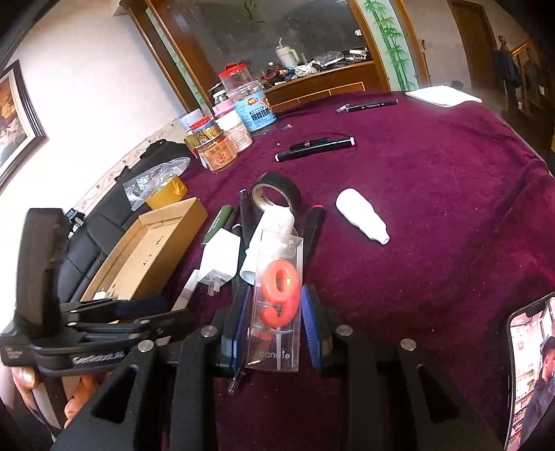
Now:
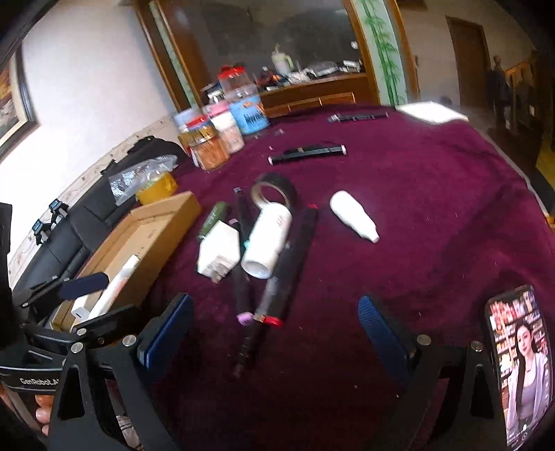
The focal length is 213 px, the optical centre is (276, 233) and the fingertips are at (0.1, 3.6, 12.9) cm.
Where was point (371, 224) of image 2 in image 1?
[380, 224]
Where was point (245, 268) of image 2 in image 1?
[244, 277]
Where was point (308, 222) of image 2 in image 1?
[312, 225]
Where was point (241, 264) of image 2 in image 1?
[240, 274]
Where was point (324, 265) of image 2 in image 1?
[329, 273]
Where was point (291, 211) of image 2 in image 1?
[293, 213]
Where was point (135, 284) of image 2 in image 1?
[144, 292]
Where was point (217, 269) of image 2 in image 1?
[214, 281]
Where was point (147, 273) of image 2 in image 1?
[155, 280]
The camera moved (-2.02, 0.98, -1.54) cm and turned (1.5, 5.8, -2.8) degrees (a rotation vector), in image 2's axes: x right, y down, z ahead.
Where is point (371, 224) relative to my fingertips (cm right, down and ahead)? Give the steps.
In image 1: (380, 224)
Lens distortion: small
Without the rotation = (380, 224) rotated by (-1.5, -5.8, 2.8) degrees = (355, 234)
Disparity in x = 355 - 371 = -16 px
Pixels from centre = 355 - 276 = 79 px
Depth = (focal length · move right - pixels from centre · move ahead) / disparity = (213 · (-2.02) - 79 · (-1.54)) / (-16) = (-430.26 - (-121.66)) / (-16) = -308.6 / (-16) = 19.3 cm
Right of the camera ≈ 9.1 cm
Down from the camera ≈ -0.8 cm
From the fingertips = (right, down, depth) - fingertips = (9.1, -0.8, 19.3) - (0.1, 3.6, 12.9) = (9.0, -4.4, 6.4) cm
Is that point where the fingertips would close? no
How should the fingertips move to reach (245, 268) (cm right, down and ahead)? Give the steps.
In image 1: (244, 277)
Lens distortion: small
Without the rotation = (244, 277) rotated by (-1.5, -5.8, 2.8) degrees = (219, 282)
Disparity in x = 219 - 245 = -26 px
Pixels from centre = 219 - 276 = -57 px
Depth = (focal length · move right - pixels from centre · move ahead) / disparity = (213 · (-2.02) - (-57) · (-1.54)) / (-26) = (-430.26 - 87.78) / (-26) = -518.04 / (-26) = 19.9 cm
Right of the camera = (x - centre x) · depth / focal length = (245 - 276) · 19.9 / 213 = -2.9 cm
Down from the camera = (y - centre y) · depth / focal length = (268 - 233) · 19.9 / 213 = 3.3 cm
From the fingertips = (right, down, depth) - fingertips = (-2.9, 3.3, 19.9) - (0.1, 3.6, 12.9) = (-3.0, -0.3, 7.0) cm
Is that point where the fingertips would close? no
